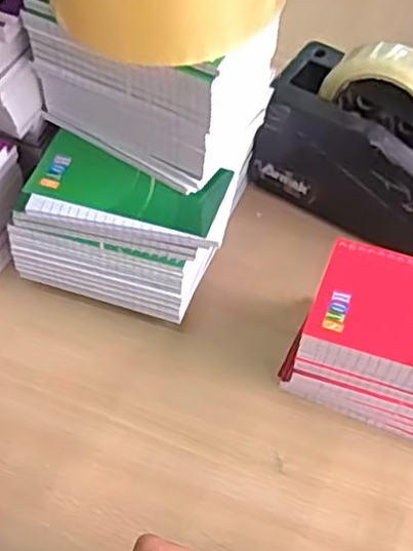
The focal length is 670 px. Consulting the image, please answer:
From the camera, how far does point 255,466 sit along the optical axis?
0.437 m

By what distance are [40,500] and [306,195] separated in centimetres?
31.1

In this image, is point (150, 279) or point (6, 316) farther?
point (6, 316)

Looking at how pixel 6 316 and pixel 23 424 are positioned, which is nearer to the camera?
pixel 23 424

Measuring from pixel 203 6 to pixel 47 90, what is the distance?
17.1 centimetres

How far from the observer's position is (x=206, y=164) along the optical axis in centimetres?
44.9

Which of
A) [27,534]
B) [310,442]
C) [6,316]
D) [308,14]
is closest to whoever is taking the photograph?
[27,534]

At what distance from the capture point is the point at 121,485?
0.422 meters

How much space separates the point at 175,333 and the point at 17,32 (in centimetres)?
22.4

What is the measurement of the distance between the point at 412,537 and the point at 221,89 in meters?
0.291

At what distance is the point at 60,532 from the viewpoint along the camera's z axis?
1.336ft

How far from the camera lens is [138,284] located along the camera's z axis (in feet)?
1.546

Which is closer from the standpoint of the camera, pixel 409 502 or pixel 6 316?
pixel 409 502

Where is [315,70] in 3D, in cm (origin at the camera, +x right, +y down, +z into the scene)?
(8.0, -15.0, 54.3)

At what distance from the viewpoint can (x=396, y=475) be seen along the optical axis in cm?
43.7

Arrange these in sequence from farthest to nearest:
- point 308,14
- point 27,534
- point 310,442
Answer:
point 308,14 > point 310,442 > point 27,534

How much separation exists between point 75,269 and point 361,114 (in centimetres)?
23.2

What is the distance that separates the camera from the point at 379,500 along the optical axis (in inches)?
16.75

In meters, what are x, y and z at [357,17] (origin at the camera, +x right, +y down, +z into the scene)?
(0.146, -0.247, 0.723)

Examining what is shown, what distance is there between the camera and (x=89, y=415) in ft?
1.500

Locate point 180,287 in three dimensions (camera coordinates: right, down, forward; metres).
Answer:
(-0.018, 0.009, 0.460)

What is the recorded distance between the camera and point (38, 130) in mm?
513

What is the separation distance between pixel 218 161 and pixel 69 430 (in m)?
0.207
